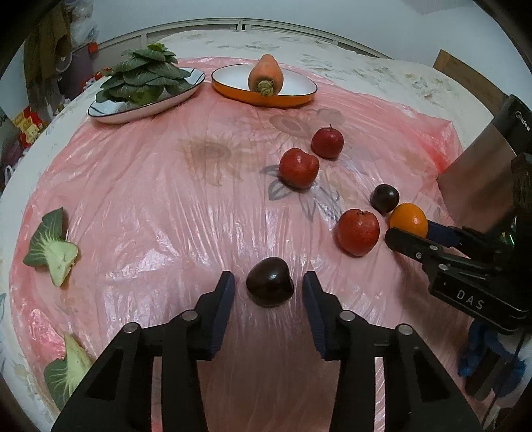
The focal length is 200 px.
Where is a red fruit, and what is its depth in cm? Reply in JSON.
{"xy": [298, 167], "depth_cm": 15.2}
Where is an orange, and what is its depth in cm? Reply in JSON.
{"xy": [407, 216], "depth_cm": 14.9}
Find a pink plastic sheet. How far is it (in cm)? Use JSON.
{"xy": [174, 198], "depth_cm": 13.4}
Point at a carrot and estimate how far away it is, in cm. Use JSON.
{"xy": [265, 80], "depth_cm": 21.1}
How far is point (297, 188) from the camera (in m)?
0.164
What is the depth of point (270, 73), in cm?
21.3
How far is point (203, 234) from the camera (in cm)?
12.6
